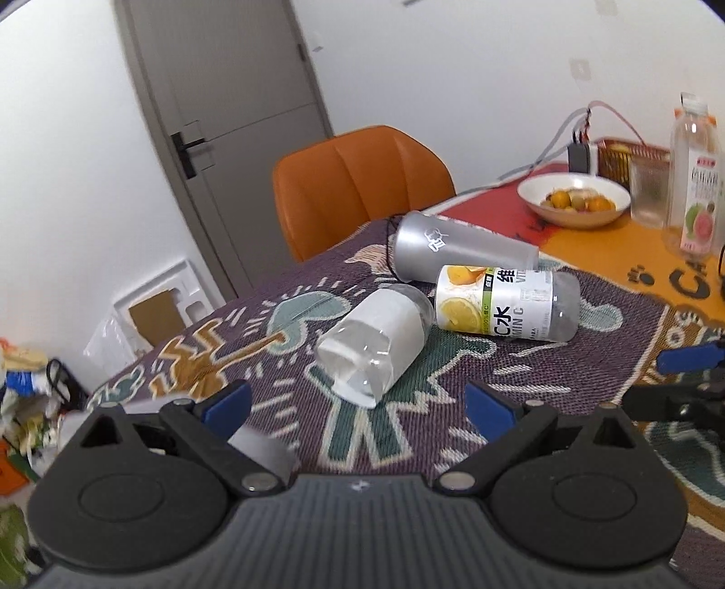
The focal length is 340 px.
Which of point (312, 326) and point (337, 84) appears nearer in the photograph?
point (312, 326)

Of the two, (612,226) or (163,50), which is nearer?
(612,226)

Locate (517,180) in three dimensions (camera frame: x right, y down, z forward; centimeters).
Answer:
(34.8, -26.9, 64.9)

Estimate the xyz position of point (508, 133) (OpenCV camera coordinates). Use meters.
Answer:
(0.440, -0.498, 0.833)

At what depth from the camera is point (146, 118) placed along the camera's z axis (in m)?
1.126

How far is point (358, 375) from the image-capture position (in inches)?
9.87

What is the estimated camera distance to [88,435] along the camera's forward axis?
6.4cm

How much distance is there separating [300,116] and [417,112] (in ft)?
2.337

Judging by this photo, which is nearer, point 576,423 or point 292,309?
point 576,423

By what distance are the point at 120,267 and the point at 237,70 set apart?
1.094 meters

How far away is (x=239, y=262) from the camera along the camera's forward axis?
1.638 metres

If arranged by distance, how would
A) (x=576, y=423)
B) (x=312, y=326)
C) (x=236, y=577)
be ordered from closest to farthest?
1. (x=236, y=577)
2. (x=576, y=423)
3. (x=312, y=326)

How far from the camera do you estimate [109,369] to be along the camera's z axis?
123.1cm

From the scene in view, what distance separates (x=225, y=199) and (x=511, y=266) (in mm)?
1497

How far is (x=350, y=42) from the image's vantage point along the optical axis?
3.657ft

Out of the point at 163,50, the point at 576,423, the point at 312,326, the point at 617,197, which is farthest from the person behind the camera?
the point at 163,50

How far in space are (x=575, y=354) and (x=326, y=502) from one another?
274mm

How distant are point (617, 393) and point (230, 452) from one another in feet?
0.876

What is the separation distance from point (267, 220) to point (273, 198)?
117 mm

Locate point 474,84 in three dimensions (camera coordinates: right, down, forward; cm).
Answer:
(34.8, -66.0, 82.0)

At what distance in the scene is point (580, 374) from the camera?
228 millimetres

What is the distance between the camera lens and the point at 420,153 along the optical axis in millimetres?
810

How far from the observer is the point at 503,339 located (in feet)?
0.956
